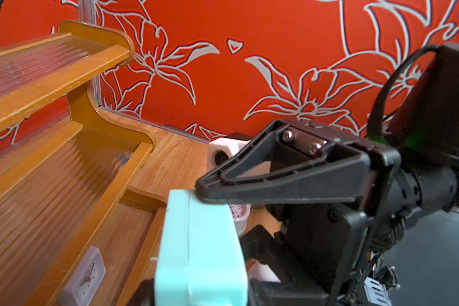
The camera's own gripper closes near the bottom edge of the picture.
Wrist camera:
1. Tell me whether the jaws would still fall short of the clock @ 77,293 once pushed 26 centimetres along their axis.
no
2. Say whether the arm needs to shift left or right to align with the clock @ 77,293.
Looks like left.
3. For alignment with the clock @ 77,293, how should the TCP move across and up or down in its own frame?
It's 14.8 centimetres to the left and 19.1 centimetres down.
